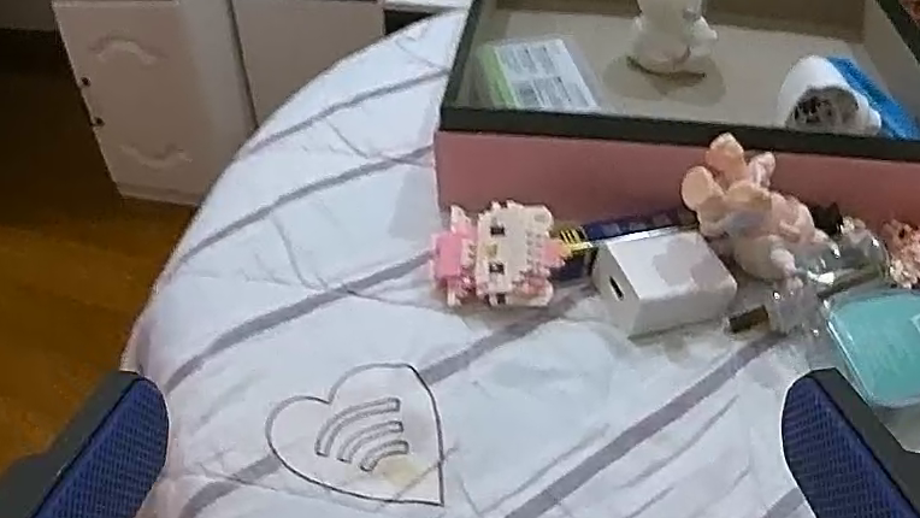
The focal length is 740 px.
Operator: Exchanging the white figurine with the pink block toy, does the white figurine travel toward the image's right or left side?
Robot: Left.
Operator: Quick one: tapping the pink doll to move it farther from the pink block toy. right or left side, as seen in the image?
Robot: Left.
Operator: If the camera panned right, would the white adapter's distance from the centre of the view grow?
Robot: No.
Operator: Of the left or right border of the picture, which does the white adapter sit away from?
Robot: Left.
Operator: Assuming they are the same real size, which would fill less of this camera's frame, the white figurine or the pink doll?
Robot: The white figurine.
